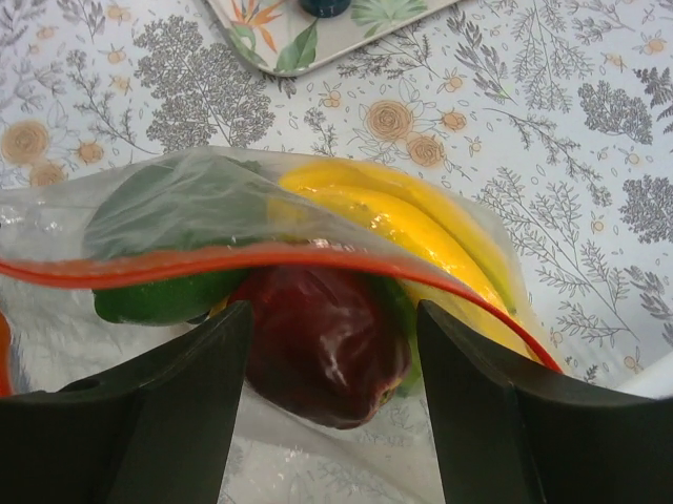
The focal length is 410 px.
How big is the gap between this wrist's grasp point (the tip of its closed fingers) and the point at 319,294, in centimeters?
1.5

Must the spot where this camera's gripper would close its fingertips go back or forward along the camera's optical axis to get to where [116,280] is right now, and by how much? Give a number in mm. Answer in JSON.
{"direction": "back", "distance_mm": 40}

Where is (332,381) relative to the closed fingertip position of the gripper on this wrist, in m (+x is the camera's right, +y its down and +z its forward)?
(0.000, 0.029, 0.009)

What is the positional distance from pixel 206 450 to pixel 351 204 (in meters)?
0.115

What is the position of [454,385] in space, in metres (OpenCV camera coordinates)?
(0.029, 0.032, 0.102)

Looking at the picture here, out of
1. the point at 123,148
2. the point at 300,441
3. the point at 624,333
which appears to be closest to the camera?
the point at 300,441

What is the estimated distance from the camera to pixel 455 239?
182mm

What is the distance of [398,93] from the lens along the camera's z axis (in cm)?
35.6

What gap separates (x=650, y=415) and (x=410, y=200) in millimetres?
152

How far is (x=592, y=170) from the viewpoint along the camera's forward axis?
0.344 m

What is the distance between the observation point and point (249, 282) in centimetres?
17.2

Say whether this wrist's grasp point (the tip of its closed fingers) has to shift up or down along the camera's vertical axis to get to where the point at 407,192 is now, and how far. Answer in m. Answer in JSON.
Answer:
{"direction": "up", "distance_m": 0.048}

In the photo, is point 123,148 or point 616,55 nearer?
point 123,148

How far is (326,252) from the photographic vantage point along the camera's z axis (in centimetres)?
10.9

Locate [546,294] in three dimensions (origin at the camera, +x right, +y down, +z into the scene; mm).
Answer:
(162, 29, 317)

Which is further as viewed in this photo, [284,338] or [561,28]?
[561,28]

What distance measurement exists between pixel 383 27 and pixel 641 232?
0.917 feet

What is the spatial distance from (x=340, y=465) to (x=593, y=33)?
1.422 ft

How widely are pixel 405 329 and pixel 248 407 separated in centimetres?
16.6

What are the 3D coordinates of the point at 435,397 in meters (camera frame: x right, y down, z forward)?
(0.029, 0.041, 0.121)

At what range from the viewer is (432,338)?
126 mm

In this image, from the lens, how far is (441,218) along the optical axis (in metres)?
0.185

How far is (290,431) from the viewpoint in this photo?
0.289 m

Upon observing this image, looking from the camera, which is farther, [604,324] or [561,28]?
[561,28]

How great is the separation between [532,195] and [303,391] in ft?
0.873

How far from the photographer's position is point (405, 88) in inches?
14.09

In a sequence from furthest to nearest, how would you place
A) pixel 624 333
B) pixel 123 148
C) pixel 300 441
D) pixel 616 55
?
1. pixel 616 55
2. pixel 123 148
3. pixel 624 333
4. pixel 300 441
